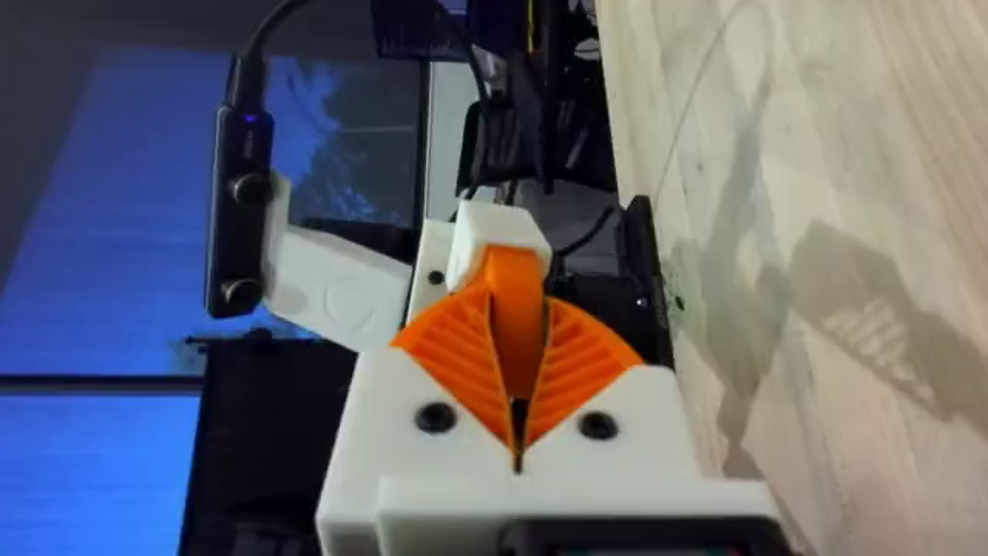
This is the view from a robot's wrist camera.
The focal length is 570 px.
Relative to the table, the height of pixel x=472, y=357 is 17.6 cm.
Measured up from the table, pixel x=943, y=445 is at 0.0 cm.
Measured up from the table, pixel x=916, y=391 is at 0.0 cm.
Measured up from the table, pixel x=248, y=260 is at 28.8 cm.
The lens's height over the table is 18.5 cm.
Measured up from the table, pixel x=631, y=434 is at 15.2 cm.
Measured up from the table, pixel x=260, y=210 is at 28.1 cm.
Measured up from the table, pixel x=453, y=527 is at 18.1 cm.
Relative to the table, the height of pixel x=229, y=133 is 29.5 cm.
